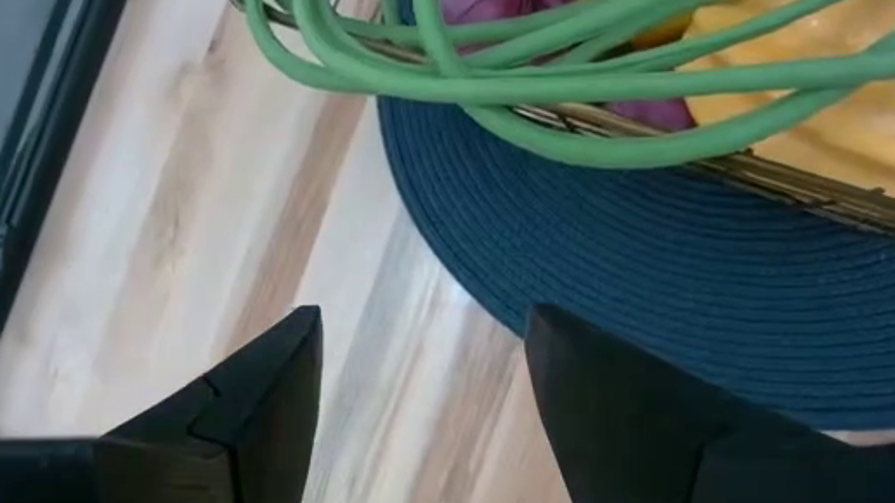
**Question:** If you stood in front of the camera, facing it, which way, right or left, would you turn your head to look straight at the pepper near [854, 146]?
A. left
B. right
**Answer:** A. left

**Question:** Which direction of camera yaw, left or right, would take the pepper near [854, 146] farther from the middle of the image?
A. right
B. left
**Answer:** B. left

